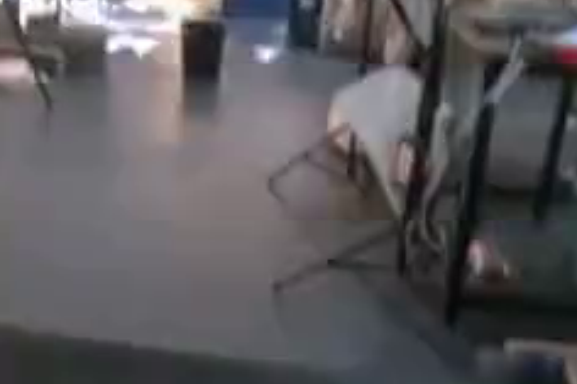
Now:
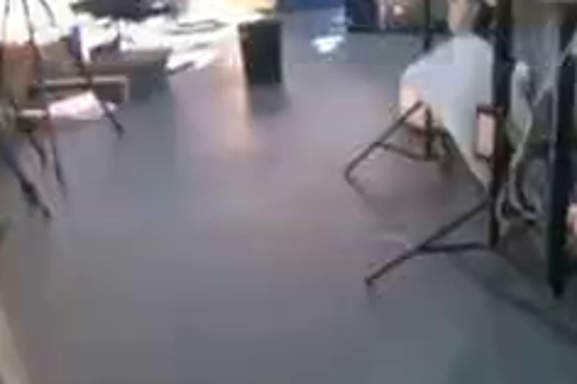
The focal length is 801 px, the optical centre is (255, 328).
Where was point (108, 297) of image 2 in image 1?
[17, 265]
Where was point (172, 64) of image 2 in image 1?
[111, 47]
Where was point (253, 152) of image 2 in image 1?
[181, 147]
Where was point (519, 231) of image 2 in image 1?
[424, 260]
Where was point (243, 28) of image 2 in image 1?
[186, 24]
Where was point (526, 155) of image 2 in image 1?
[439, 190]
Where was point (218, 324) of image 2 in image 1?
[124, 307]
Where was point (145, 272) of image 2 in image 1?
[57, 247]
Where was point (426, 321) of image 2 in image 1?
[325, 332]
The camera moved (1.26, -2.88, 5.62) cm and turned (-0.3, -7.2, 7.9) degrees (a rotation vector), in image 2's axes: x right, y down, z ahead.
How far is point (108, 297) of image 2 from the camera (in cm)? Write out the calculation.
In image 1: (17, 265)
Lens distortion: small
Corrected for the turn = (17, 265) rotated by (0.3, 7.2, -7.9) degrees = (116, 288)
Disparity in y = 288 − 297 = -9 px, too small to triangulate
Depth ≈ 264.7 cm
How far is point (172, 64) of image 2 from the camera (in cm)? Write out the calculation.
In image 1: (111, 47)
Lens distortion: small
Corrected for the turn = (111, 47) rotated by (0.3, 7.2, -7.9) degrees = (176, 62)
Disparity in x = 176 − 172 = 4 px, too small to triangulate
Depth ≈ 579.6 cm
